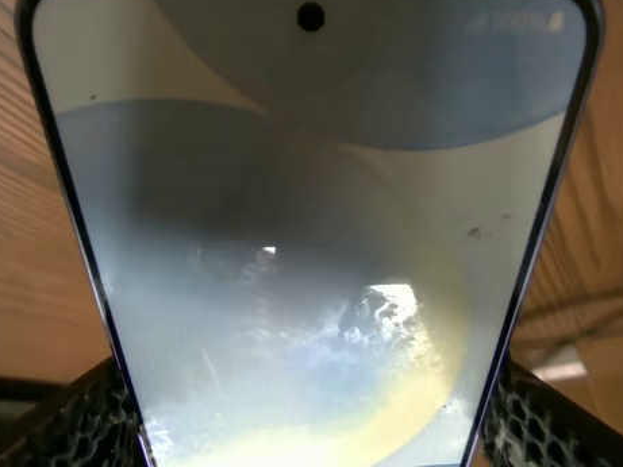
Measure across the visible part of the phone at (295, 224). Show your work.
Physical span ≈ 7.6 cm
Edge pixels: (73, 224), (545, 224)
Span in the image = 545 - 73 = 472 px
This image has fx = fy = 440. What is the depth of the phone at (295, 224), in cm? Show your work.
Distance = focal length · physical span / span in the image = 440 · 7.6 / 472 = 7.1 cm
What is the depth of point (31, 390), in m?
0.415
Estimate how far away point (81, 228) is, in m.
0.072
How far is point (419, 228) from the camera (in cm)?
7.1
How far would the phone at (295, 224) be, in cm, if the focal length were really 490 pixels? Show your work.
Distance = focal length · physical span / span in the image = 490 · 7.6 / 472 = 7.9 cm
